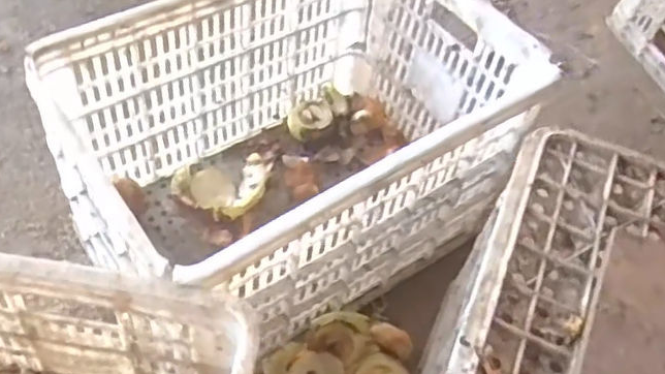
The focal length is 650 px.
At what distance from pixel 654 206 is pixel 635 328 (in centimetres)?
16.3

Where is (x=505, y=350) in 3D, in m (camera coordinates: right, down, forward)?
(0.126, 0.120, 0.489)

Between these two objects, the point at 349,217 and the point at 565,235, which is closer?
the point at 565,235

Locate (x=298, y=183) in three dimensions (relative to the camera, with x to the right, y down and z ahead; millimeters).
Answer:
(-48, -5, 918)

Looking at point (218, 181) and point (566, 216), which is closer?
point (566, 216)

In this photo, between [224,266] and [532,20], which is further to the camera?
[532,20]

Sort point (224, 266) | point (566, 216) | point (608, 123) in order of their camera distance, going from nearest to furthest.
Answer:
1. point (224, 266)
2. point (566, 216)
3. point (608, 123)

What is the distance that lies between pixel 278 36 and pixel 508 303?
0.510 meters

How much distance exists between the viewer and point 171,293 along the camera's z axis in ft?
1.681

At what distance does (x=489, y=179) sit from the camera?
80.0 centimetres

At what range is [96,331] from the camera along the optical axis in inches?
21.68

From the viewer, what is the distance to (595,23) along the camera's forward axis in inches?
50.73

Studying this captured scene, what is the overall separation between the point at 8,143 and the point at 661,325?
0.821 meters

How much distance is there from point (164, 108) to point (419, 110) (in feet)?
1.189

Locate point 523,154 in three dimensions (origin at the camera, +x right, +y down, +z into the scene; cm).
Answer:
(18.3, -3.1, 64.8)

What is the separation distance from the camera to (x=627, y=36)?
1.224 m

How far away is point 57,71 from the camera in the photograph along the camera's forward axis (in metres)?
0.674

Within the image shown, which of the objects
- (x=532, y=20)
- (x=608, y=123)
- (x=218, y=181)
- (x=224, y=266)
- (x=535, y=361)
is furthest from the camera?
(x=532, y=20)

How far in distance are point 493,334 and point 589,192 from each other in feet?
0.653

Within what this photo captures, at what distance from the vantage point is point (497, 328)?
19.79 inches

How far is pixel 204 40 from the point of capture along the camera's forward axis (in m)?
0.797

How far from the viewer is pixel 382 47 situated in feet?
3.112

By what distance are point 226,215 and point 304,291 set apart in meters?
0.200
